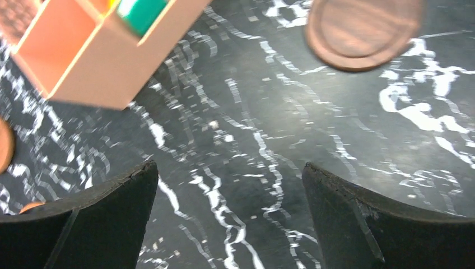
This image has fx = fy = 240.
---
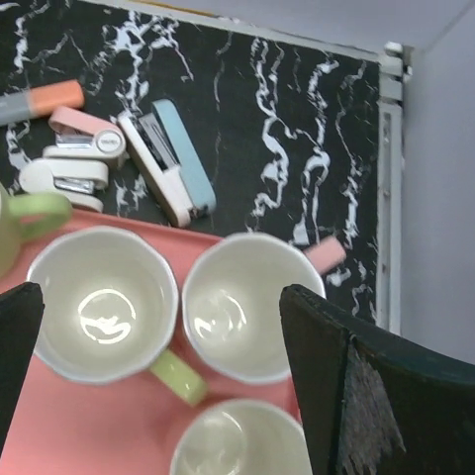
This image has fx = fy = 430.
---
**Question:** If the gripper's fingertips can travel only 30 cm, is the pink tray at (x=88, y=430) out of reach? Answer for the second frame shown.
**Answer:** no

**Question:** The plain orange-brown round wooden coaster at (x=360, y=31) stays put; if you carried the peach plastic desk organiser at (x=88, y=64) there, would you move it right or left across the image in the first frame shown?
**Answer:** right

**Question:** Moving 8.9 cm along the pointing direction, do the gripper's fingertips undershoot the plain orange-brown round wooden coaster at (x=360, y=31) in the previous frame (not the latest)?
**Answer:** yes

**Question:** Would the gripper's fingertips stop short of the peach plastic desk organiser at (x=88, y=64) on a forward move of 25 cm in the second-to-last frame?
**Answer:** no

